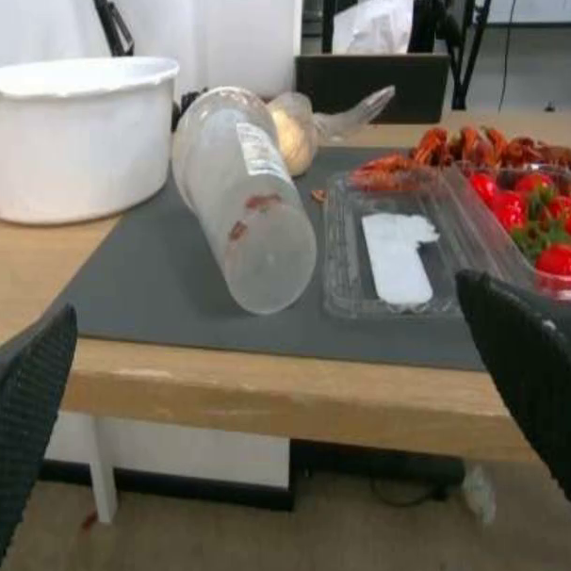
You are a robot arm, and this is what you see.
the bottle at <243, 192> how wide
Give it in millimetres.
67 millimetres.
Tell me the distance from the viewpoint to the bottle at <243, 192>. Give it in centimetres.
27.1 centimetres.
